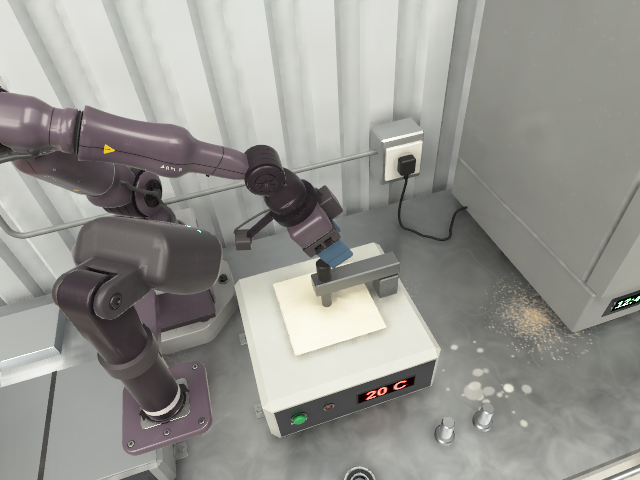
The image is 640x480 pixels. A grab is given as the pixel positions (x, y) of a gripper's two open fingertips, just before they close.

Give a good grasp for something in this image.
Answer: [[430, 430], [461, 432]]

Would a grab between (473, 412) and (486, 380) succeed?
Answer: No

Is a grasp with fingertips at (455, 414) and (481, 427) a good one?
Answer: No

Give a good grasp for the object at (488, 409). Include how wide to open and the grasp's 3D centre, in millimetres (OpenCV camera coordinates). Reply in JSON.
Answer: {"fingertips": [[471, 410], [496, 424]], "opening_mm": 42, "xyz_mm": [267, 289, 727]}

